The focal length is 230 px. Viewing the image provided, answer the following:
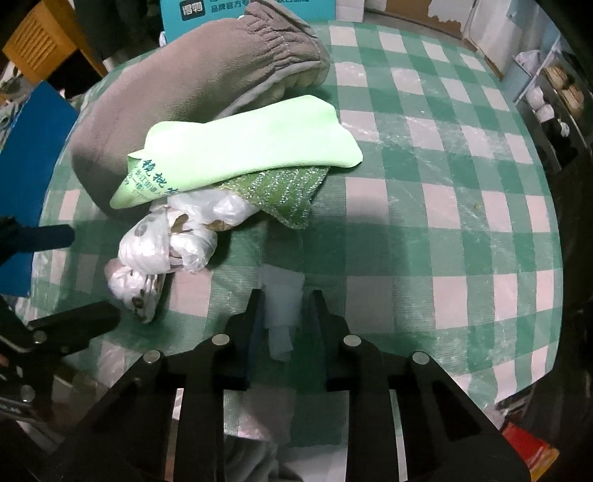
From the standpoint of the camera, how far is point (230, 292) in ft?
0.436

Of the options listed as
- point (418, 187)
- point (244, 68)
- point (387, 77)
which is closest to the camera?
point (244, 68)

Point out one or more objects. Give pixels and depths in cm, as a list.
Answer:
- knotted white plastic bag (162, 248): 10.4 cm
- counter (463, 237): 12.9 cm
- large grey fleece cover (178, 96): 10.5 cm
- light green cloth (244, 145): 11.2 cm
- glittery green scouring cloth (285, 193): 12.2 cm

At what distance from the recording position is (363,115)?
16.4 cm

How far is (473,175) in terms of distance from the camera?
13.7 cm

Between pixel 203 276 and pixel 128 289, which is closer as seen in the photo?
pixel 128 289

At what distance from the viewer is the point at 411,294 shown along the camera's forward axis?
0.406 ft

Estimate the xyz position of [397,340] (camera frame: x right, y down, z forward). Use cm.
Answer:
(6.5, 5.9, 11.4)

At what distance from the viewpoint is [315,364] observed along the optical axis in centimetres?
11.0

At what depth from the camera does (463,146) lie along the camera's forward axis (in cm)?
14.4

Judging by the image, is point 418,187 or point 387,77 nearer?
point 418,187

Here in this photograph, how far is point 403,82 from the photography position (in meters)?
0.165

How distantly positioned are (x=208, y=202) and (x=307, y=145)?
67 millimetres

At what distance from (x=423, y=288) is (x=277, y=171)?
0.114m

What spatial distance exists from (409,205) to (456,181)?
0.053 m

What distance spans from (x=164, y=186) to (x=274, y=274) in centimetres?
8.0

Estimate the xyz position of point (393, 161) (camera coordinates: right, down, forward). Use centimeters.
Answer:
(8.0, -5.9, 15.2)

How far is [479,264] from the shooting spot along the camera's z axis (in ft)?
0.397
